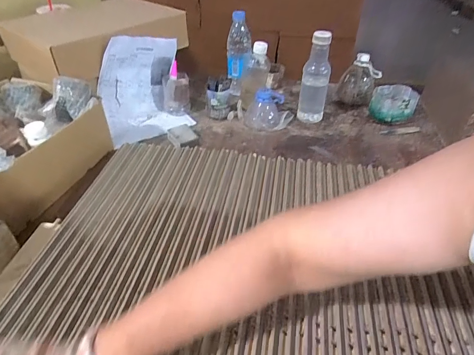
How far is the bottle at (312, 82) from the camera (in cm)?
81.1
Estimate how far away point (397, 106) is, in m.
0.838
